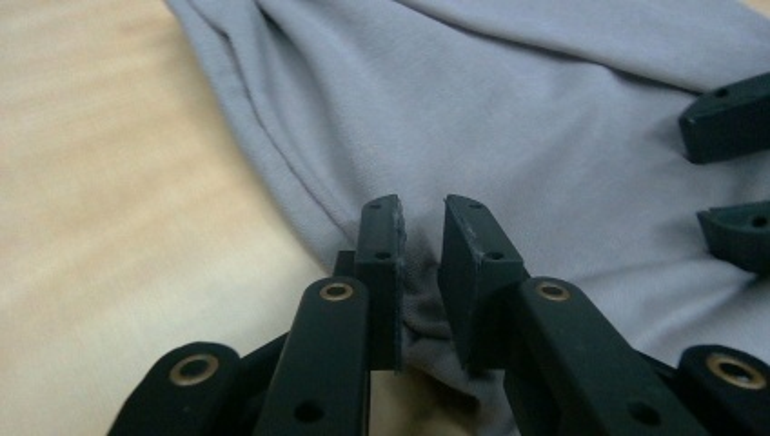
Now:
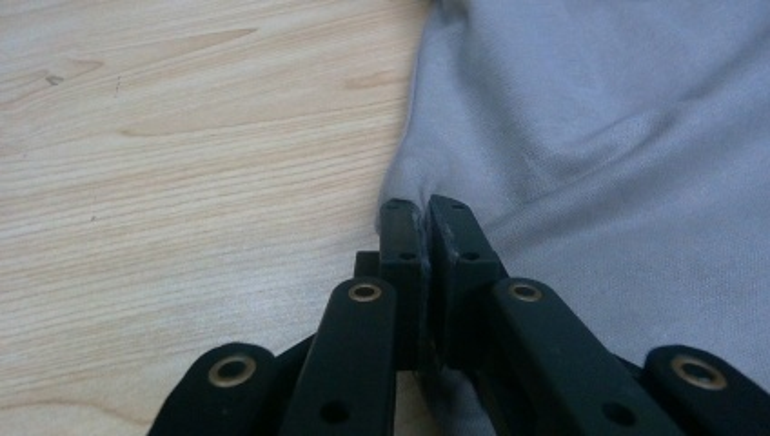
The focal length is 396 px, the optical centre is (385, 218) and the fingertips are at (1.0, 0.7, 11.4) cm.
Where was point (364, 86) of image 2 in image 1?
[138, 26]
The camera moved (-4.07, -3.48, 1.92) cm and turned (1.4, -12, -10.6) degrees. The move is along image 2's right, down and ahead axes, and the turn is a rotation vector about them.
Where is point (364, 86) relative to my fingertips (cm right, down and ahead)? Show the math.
Match in image 1: (138, 26)
Lens distortion: small
Corrected for the turn = (138, 26) rotated by (-1.4, 12, 10.6) degrees = (276, 24)
Shift in x = 276 − 364 = -88 px
Pixels from centre = 276 − 385 = -109 px
Depth = (focal length × move right − pixels from centre × move ahead) ÷ shift = (396 × (-4.07) − (-109) × 1.92) ÷ (-88) = (-1611.72 − (-209.28)) ÷ (-88) = -1402.44 ÷ (-88) = 15.9 cm
Right of the camera = (x − centre x) × depth ÷ focal length = (364 − 385) × 15.9 ÷ 396 = -0.8 cm
Down from the camera = (y − centre y) × depth ÷ focal length = (86 − 218) × 15.9 ÷ 396 = -5.3 cm
Offset = (right, down, depth) − fingertips = (-0.8, -5.3, 15.9) − (1.0, 0.7, 11.4) = (-1.8, -6.0, 4.5) cm
Would closing now pinch that exact spot? no
